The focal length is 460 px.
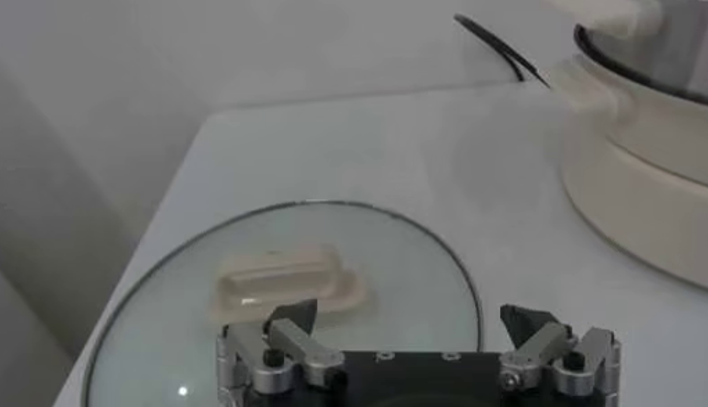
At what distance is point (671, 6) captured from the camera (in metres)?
0.264

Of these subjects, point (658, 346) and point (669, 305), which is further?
point (669, 305)

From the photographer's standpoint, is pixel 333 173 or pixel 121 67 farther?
pixel 121 67

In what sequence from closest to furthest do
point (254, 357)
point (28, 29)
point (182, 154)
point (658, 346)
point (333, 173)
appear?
point (254, 357)
point (658, 346)
point (333, 173)
point (28, 29)
point (182, 154)

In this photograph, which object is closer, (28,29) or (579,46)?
(579,46)

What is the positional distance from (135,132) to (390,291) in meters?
0.487

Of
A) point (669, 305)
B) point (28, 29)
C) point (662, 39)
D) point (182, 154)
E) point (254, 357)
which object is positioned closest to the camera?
point (254, 357)

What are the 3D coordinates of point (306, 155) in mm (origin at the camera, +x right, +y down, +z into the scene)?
(-54, -56, 544)

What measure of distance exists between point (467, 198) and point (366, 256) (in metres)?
0.130

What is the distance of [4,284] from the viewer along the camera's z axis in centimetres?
66.7

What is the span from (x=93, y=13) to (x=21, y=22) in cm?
8.6

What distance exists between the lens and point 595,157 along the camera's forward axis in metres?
0.370

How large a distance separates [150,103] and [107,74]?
0.198ft

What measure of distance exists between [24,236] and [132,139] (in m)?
0.271

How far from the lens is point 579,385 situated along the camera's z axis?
14.2cm

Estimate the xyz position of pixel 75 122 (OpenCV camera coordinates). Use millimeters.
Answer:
(-384, -112, 654)

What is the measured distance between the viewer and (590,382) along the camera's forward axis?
0.143 meters

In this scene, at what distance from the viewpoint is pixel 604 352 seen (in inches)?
6.21

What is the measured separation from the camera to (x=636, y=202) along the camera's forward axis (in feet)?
1.117

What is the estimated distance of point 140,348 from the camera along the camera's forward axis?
13.40 inches

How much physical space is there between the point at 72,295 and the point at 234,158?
1.699ft

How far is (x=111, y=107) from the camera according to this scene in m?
0.643

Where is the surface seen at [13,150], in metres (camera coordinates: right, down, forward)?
(-0.479, -0.075, 0.672)
